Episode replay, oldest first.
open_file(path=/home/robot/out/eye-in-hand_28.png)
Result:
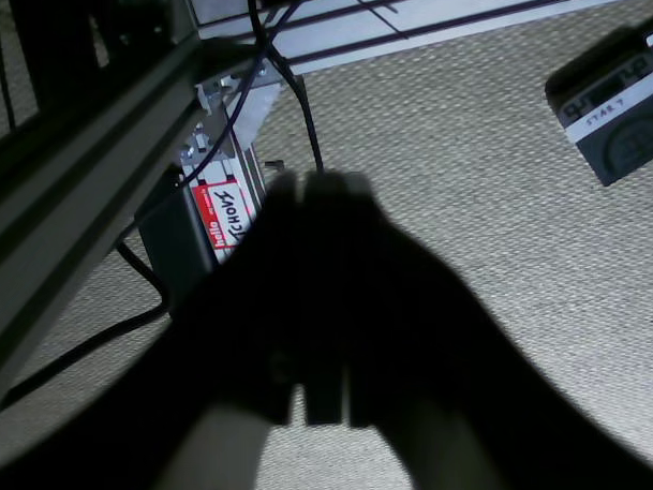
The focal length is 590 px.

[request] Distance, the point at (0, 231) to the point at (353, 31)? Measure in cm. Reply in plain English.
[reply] The point at (353, 31) lies at a distance from the point at (0, 231) of about 34.7 cm.
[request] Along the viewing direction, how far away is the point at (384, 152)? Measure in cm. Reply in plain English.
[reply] The point at (384, 152) lies at roughly 61.2 cm from the camera.
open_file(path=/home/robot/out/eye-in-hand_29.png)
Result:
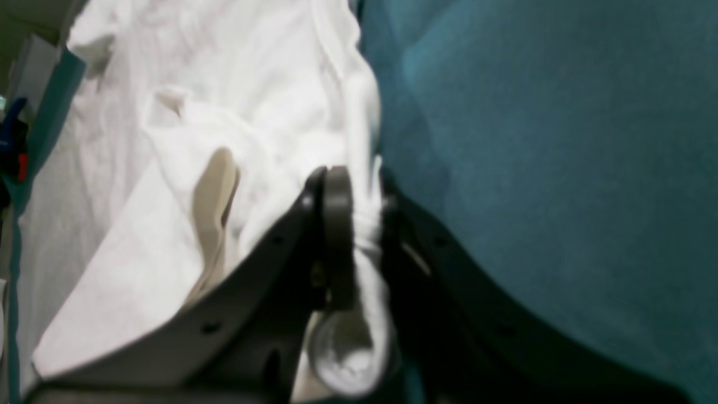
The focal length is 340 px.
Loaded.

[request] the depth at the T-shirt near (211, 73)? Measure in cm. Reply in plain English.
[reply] The camera is separated from the T-shirt near (211, 73) by 19.3 cm.
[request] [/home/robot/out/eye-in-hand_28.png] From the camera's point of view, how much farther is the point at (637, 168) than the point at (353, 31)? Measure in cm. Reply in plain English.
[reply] Depth-wise, the point at (637, 168) exceeds the point at (353, 31) by 7.5 cm.
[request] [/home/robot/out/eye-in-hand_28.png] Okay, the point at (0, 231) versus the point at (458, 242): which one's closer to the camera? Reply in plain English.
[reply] Between the point at (458, 242) and the point at (0, 231), the nearer to the camera turns out to be the point at (0, 231).
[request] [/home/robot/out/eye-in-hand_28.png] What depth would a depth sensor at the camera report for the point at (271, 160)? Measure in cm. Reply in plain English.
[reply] Measured from the camera, the point at (271, 160) is 62.4 cm away.
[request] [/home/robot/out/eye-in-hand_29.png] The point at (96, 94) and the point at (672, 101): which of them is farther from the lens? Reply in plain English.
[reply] In terms of distance to the camera, between the point at (96, 94) and the point at (672, 101) the larger belongs to the point at (96, 94).
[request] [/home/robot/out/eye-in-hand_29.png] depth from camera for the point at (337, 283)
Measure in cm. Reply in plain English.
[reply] The distance from the camera to the point at (337, 283) is 9.5 cm.
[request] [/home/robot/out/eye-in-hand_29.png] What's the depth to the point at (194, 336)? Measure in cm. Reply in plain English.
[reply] As far as I can tell, the point at (194, 336) is 5.4 cm from the camera.
